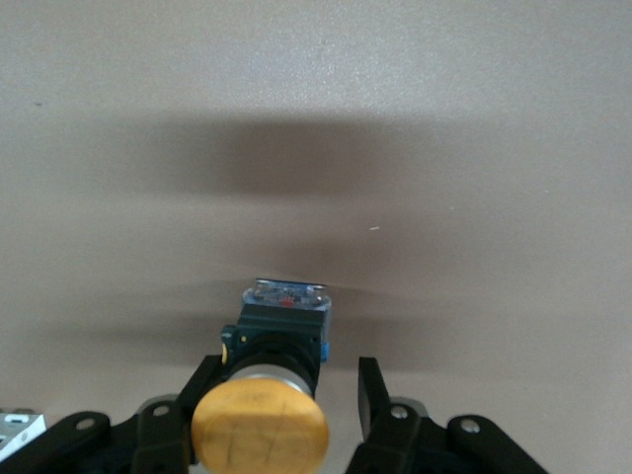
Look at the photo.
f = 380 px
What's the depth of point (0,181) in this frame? 6.4 in.
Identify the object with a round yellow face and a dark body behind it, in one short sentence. It looks like a yellow push button switch.
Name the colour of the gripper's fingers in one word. Black
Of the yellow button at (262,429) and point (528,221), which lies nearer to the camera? The yellow button at (262,429).
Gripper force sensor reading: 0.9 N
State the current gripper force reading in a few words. 0.9 N
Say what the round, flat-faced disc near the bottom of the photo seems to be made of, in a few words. Yellow plastic
